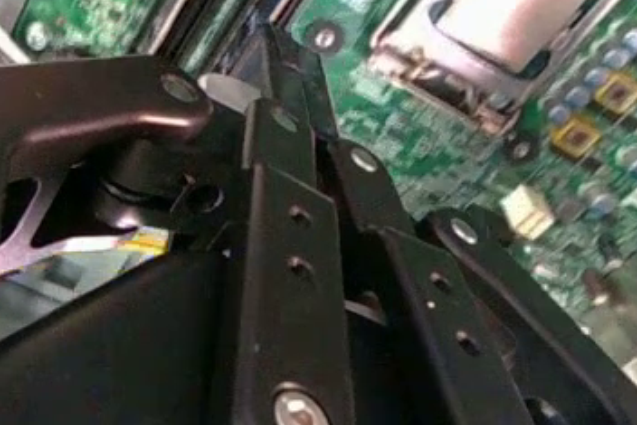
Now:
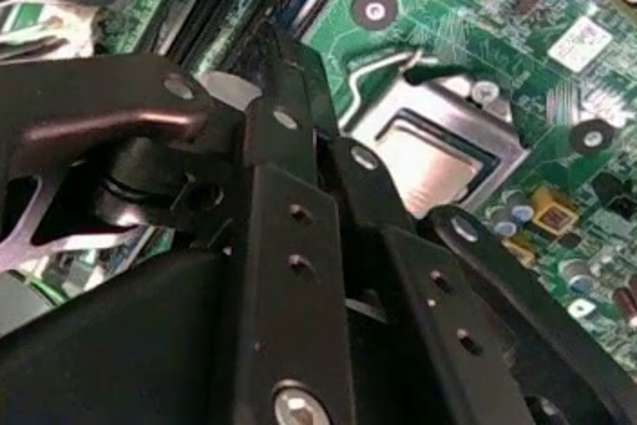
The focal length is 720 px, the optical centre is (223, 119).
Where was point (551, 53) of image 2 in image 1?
out of view
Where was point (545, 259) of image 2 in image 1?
out of view
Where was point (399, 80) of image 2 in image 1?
out of view
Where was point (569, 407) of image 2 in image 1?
on the gripper
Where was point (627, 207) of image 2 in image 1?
out of view
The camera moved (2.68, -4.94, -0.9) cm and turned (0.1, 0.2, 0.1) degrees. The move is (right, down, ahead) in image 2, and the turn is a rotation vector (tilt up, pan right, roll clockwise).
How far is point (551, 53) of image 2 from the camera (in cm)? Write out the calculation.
In image 1: out of view, so can't triangulate
Depth by eye ≈ 18.7 cm
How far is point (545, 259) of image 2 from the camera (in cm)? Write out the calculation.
In image 1: out of view, so can't triangulate
Depth by eye ≈ 22.6 cm
